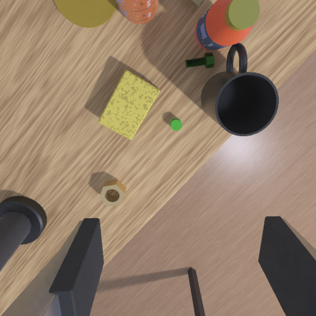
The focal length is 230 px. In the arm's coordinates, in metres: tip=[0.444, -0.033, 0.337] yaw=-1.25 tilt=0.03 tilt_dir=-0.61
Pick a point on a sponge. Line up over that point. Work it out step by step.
Sponge: pixel (129, 104)
Where the gripper would land: (160, 115)
Gap right in the picture ≈ -0.050 m
Gap up in the picture ≈ 0.022 m
Picture right, in the arm's axes = (cos(yaw), sin(yaw)) = (cos(-1.25), sin(-1.25)) = (0.315, -0.949)
Picture up, in the arm's axes = (-sin(yaw), cos(yaw)) = (0.949, 0.315)
Move = gap right × picture right + gap up × picture up = -0.050 × (0.315, -0.949) + 0.022 × (0.949, 0.315) = (0.005, 0.054) m
Goal = tip + move = (0.444, -0.033) + (0.005, 0.054) = (0.449, 0.021) m
Length of the move = √(0.005² + 0.054²) = 0.054 m
Already lined up (within 0.02 m)? 0.054 ≥ 0.02, so no
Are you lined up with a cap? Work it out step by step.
Cap: pixel (176, 124)
Where the gripper would land: (160, 115)
Gap right in the picture ≈ 0.023 m
Gap up in the picture ≈ -0.012 m
Picture right, in the arm's axes = (cos(yaw), sin(yaw)) = (cos(-1.25), sin(-1.25)) = (0.315, -0.949)
Picture up, in the arm's axes = (-sin(yaw), cos(yaw)) = (0.949, 0.315)
Move = gap right × picture right + gap up × picture up = 0.023 × (0.315, -0.949) + (-0.012) × (0.949, 0.315) = (-0.004, -0.026) m
Goal = tip + move = (0.444, -0.033) + (-0.004, -0.026) = (0.440, -0.059) m
Length of the move = √((-0.004)² + (-0.026)²) = 0.026 m
Lined up (within 0.02 m)? 0.026 ≥ 0.02, so no
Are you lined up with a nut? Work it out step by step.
Nut: pixel (110, 198)
Where the gripper would land: (160, 115)
Gap right in the picture ≈ -0.090 m
Gap up in the picture ≈ -0.144 m
Picture right, in the arm's axes = (cos(yaw), sin(yaw)) = (cos(-1.25), sin(-1.25)) = (0.315, -0.949)
Picture up, in the arm's axes = (-sin(yaw), cos(yaw)) = (0.949, 0.315)
Move = gap right × picture right + gap up × picture up = -0.090 × (0.315, -0.949) + (-0.144) × (0.949, 0.315) = (-0.165, 0.040) m
Goal = tip + move = (0.444, -0.033) + (-0.165, 0.040) = (0.279, 0.007) m
Length of the move = √((-0.165)² + 0.040²) = 0.170 m
Lined up (within 0.02 m)? 0.170 ≥ 0.02, so no
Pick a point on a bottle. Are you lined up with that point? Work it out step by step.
Bottle: pixel (227, 22)
Where the gripper would land: (160, 115)
Gap right in the picture ≈ 0.062 m
Gap up in the picture ≈ 0.117 m
Picture right, in the arm's axes = (cos(yaw), sin(yaw)) = (cos(-1.25), sin(-1.25)) = (0.315, -0.949)
Picture up, in the arm's axes = (-sin(yaw), cos(yaw)) = (0.949, 0.315)
Move = gap right × picture right + gap up × picture up = 0.062 × (0.315, -0.949) + 0.117 × (0.949, 0.315) = (0.131, -0.022) m
Goal = tip + move = (0.444, -0.033) + (0.131, -0.022) = (0.575, -0.055) m
Length of the move = √(0.131² + (-0.022)²) = 0.133 m
Lined up (within 0.02 m)? 0.133 ≥ 0.02, so no
